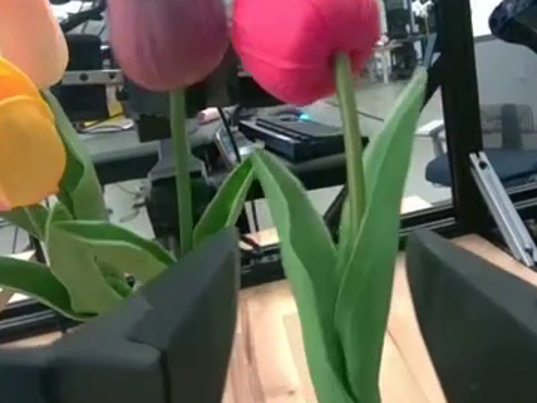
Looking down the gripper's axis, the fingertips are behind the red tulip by 0.03 m.
